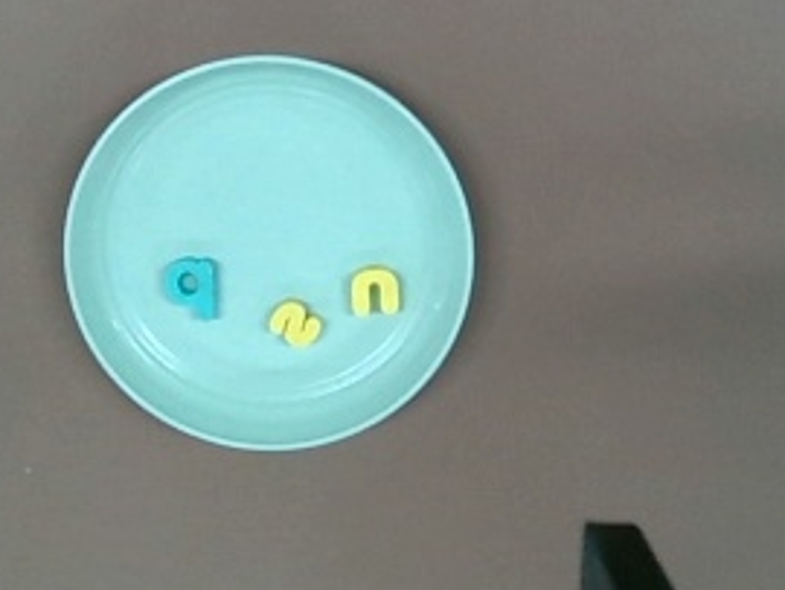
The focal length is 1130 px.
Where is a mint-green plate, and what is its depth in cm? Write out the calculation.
Location: (280, 170)
Edge pixels: (65, 252), (472, 252)
Apparent span = 472 - 65 = 407 px
True span: about 19.6 cm
Depth = focal length * true span / apparent span = 1130 * 19.6 / 407 = 54.4 cm
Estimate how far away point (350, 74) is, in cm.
52.5
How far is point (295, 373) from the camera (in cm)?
57.0
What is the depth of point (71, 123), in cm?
55.7
